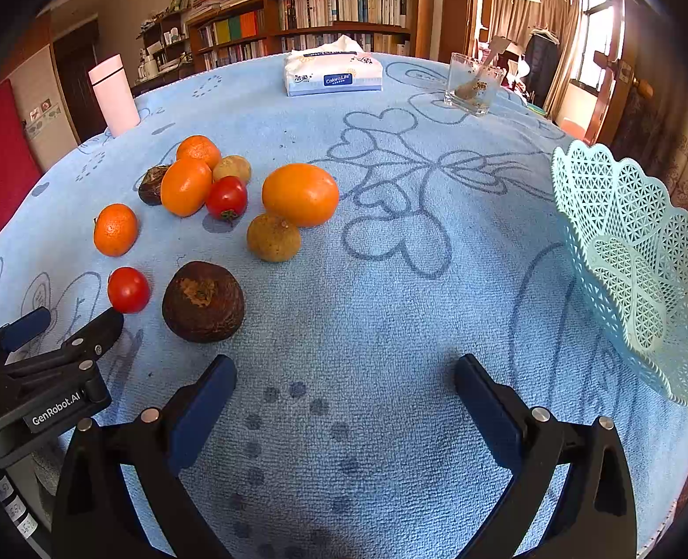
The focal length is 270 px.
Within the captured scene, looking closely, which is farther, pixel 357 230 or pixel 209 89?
pixel 209 89

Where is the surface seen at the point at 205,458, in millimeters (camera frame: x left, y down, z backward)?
(55, 72, -81)

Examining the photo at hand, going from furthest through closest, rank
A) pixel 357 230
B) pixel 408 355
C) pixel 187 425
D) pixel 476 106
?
pixel 476 106
pixel 357 230
pixel 408 355
pixel 187 425

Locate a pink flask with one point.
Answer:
(113, 95)

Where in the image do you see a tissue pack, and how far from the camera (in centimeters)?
[333, 73], 26.5 centimeters

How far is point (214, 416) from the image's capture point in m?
0.08

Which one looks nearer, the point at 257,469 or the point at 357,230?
the point at 257,469

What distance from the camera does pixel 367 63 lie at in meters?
0.27

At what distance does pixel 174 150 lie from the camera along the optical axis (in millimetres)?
220

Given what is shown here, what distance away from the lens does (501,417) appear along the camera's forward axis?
6.5 cm

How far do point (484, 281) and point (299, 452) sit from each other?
0.12 meters

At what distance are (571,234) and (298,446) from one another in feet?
0.49

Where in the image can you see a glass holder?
(474,85)

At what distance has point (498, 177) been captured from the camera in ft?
0.60

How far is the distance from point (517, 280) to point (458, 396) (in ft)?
0.25

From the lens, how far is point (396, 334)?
0.12 meters

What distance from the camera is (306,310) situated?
0.12 meters

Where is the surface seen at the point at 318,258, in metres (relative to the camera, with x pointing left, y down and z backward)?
(0.013, -0.011, -0.139)

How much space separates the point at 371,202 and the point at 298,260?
0.196 feet

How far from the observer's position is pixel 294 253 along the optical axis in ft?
0.44

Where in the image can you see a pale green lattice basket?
(631, 259)
